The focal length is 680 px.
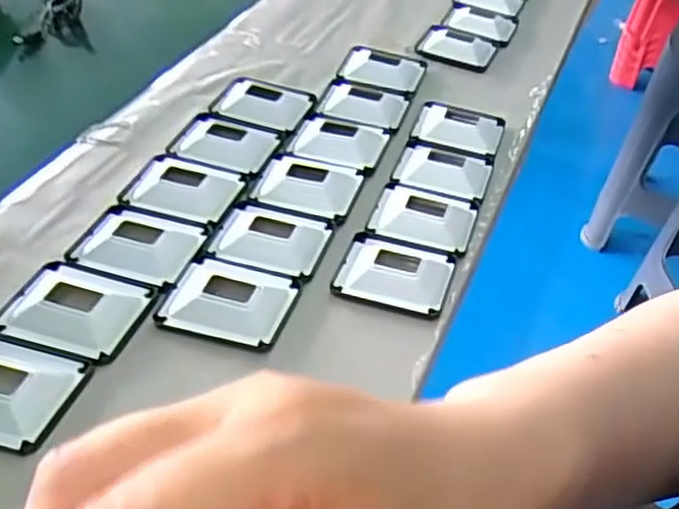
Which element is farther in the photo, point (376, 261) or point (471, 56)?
point (471, 56)

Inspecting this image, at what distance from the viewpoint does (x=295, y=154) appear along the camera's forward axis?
1.972 ft

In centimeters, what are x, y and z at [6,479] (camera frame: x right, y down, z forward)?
(-17.4, 12.1, 37.7)

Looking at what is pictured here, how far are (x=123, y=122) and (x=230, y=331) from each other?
0.855 feet

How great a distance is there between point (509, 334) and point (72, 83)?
1228 mm

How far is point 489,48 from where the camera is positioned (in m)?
0.769

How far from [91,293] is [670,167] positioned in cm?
184.4

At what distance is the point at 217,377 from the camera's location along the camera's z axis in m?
0.431

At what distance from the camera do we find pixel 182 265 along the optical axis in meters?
0.496

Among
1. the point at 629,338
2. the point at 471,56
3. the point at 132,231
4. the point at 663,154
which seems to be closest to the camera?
the point at 629,338

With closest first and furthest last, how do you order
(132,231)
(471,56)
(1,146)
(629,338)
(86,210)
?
(629,338) < (132,231) < (86,210) < (471,56) < (1,146)

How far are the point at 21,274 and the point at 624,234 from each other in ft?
5.109

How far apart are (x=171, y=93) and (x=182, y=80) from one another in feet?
0.083

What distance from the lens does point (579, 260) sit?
175.0 cm

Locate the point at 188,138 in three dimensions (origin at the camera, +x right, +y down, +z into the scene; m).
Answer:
(-0.119, -0.091, 0.605)

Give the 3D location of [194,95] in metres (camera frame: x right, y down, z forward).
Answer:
(-0.127, -0.140, 0.674)

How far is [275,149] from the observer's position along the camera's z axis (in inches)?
23.93

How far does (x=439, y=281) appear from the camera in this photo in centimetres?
48.2

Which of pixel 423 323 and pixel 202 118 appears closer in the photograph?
pixel 423 323

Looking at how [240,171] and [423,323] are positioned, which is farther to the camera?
[240,171]

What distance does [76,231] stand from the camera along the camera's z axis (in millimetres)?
535

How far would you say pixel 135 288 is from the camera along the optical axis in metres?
0.479

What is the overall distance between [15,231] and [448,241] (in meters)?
0.308
